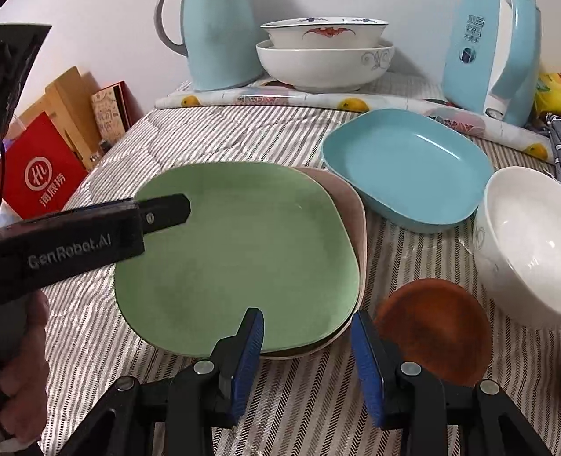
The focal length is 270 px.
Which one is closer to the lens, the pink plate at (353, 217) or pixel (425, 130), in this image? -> pink plate at (353, 217)
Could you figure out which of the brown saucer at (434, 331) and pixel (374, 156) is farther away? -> pixel (374, 156)
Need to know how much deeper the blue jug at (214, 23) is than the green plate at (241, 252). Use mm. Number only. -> 139
